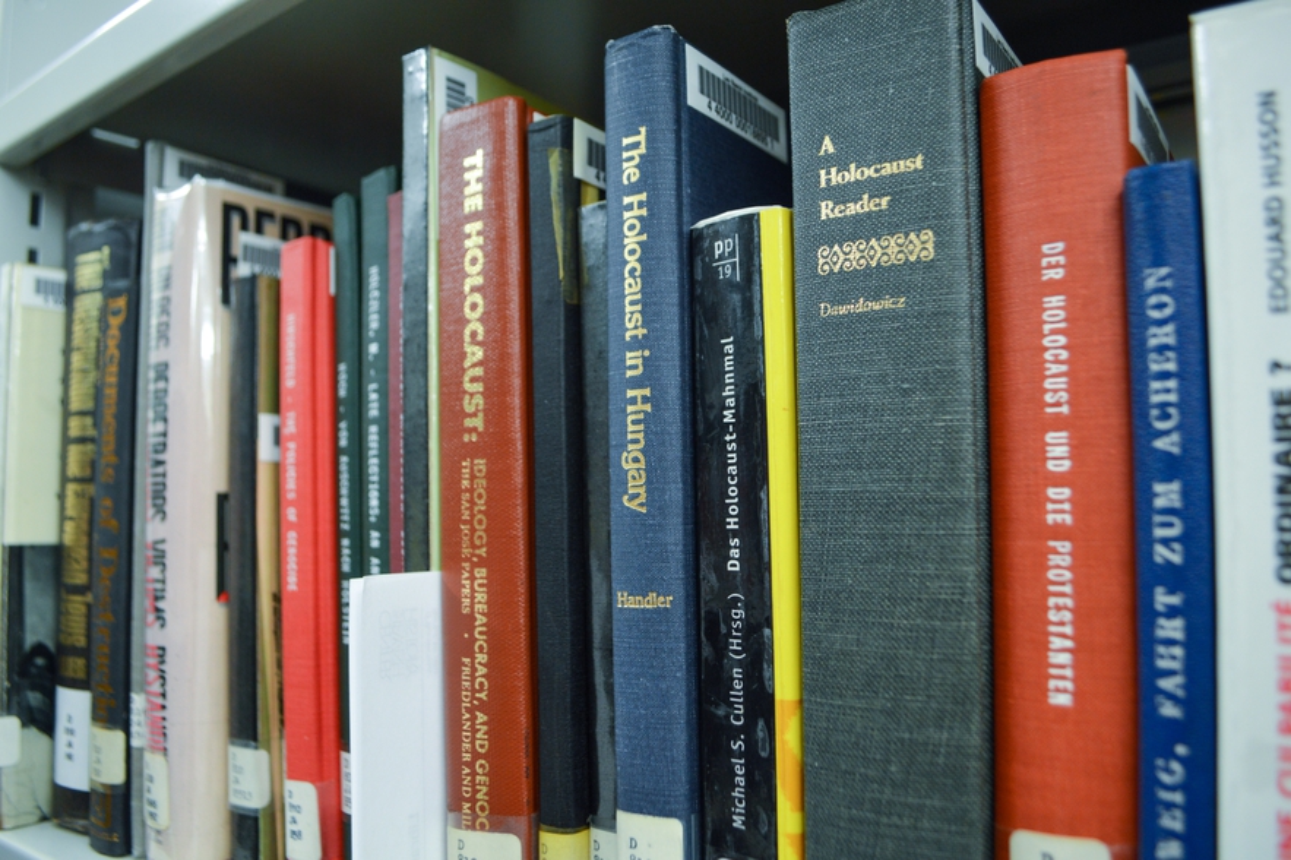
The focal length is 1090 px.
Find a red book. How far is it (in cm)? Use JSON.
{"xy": [395, 373], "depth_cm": 33.7}
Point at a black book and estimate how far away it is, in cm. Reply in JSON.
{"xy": [345, 448], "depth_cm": 34.8}
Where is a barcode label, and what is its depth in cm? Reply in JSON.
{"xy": [734, 104], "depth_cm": 31.3}
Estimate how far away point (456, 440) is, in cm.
30.8
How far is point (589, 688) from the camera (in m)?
0.298
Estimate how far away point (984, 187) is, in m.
0.253
